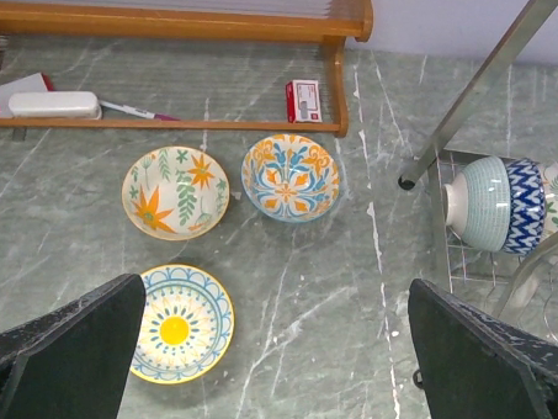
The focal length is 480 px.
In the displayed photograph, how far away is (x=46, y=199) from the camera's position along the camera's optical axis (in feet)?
1.92

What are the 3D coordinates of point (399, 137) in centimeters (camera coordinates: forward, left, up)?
(70.5, -17.6, 10.4)

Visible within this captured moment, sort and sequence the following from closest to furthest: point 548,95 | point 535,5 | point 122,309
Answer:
point 122,309 < point 535,5 < point 548,95

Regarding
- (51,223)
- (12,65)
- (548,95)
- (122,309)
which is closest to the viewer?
(122,309)

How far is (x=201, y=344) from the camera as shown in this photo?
522 mm

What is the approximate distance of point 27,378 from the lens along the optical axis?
3.24 inches

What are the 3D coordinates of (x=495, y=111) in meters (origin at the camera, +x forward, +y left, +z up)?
(0.755, -0.339, 0.153)

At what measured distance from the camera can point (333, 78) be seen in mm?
701

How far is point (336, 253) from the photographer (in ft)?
2.00

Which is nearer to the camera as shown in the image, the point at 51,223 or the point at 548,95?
the point at 51,223

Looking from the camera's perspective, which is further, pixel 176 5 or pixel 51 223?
pixel 176 5

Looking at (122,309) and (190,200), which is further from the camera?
(190,200)

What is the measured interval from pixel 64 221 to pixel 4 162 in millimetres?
114

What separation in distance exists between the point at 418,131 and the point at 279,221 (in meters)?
0.26

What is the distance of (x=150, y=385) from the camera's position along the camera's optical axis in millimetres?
508

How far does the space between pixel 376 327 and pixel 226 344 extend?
0.630 feet

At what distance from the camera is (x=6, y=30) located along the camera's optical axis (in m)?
0.67

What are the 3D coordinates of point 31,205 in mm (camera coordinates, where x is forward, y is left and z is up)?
(577, 298, 5)

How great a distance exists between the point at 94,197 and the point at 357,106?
39.1 centimetres

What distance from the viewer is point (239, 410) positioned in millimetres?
509

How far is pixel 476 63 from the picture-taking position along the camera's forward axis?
2.613ft

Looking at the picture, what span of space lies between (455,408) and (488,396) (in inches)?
0.79

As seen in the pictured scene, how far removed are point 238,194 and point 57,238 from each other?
224 mm
